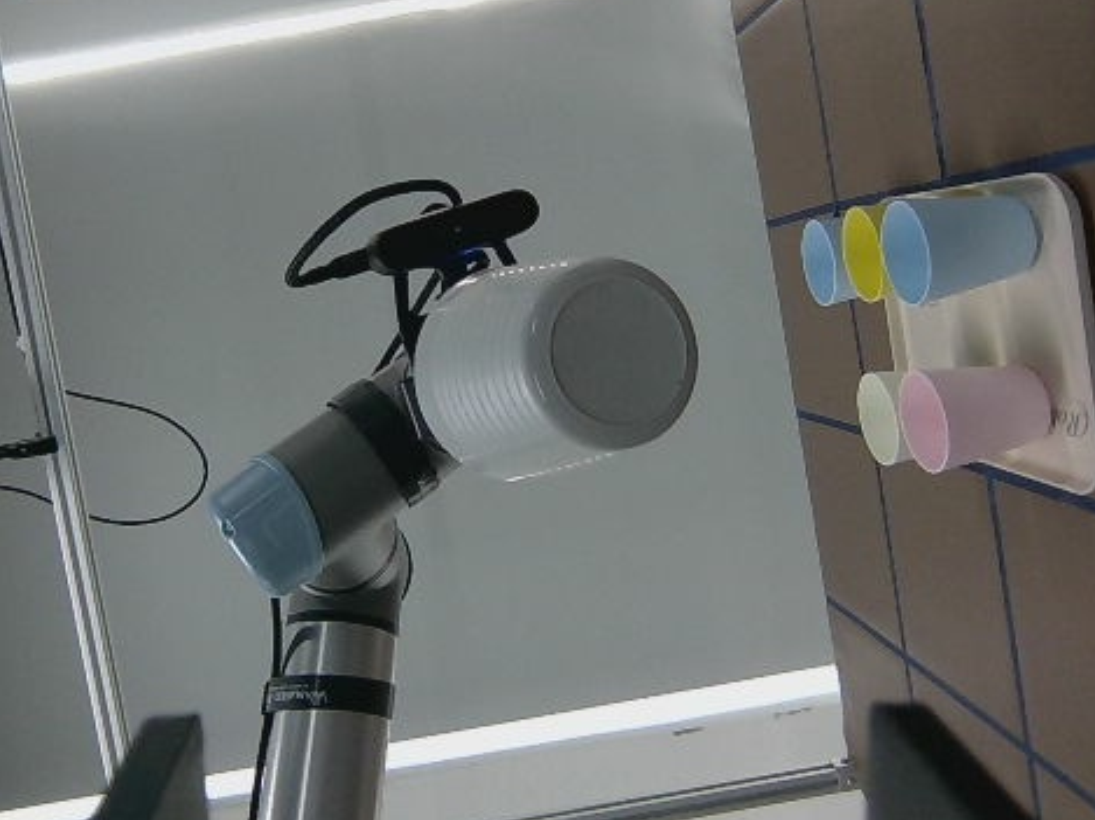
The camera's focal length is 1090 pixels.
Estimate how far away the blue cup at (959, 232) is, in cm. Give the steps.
Real span ≈ 6.6 cm
Edge pixels: (958, 197), (963, 290)
Span in the image = √((963 - 958)² + (290 - 197)²) = 93 px
Distance from the camera = focal length · real span / span in the image = 1090 · 6.6 / 93 = 77.4 cm
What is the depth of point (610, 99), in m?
2.614
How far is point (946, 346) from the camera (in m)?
0.918
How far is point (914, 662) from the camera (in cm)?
111.3
